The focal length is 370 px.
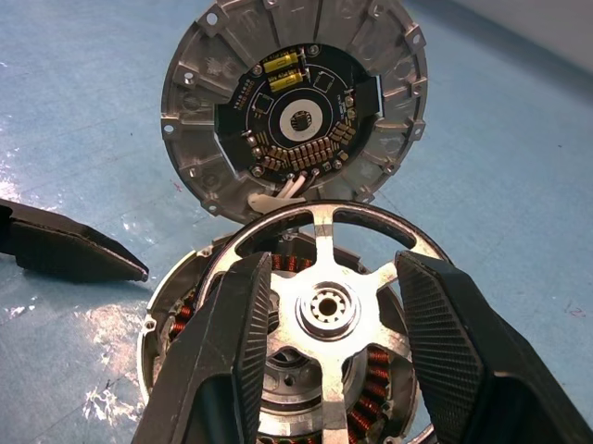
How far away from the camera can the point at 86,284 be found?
0.532ft

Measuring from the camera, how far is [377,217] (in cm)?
10.9

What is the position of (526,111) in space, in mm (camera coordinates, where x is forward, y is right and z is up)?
(334, 215, 103)

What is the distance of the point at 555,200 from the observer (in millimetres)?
260

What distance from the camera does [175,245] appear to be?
184 mm

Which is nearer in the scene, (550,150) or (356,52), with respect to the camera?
(356,52)

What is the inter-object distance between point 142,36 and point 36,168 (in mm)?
165

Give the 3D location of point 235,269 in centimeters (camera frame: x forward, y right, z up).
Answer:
(8.5, -1.3, -1.1)

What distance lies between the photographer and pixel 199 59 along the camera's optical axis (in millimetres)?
103

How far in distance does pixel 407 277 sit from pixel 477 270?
5.55 inches

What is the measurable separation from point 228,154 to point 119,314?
8.8 cm

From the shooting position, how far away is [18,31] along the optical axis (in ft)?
0.88

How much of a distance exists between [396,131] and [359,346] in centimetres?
7.9

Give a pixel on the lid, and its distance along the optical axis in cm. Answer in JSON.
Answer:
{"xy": [296, 110], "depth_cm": 12.5}

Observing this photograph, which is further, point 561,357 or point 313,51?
point 561,357

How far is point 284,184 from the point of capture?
143 millimetres

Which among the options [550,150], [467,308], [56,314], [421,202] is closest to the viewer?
[467,308]

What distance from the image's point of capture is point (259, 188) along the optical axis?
0.14 m
